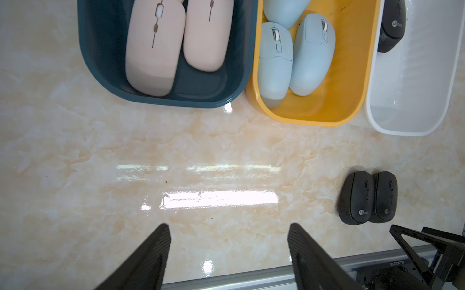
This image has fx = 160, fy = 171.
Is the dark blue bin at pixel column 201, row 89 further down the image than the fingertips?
no
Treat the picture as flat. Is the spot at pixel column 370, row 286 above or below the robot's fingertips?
below
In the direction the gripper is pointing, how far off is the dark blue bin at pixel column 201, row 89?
roughly 17.8 cm
